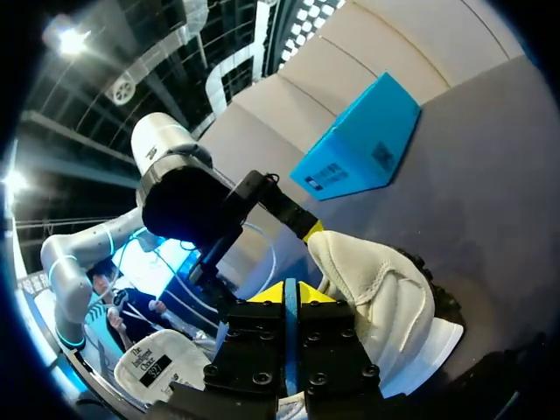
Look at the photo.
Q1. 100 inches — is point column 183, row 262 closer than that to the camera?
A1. yes

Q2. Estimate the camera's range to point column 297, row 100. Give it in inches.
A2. It's roughly 72.9 inches from the lens.

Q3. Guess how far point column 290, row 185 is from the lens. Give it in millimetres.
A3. 1812 millimetres, roughly.

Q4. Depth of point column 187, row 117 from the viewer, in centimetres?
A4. Looks like 461.0 centimetres.

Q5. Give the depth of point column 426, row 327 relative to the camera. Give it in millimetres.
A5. I'd say 68 millimetres.

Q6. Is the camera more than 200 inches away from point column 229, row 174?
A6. no

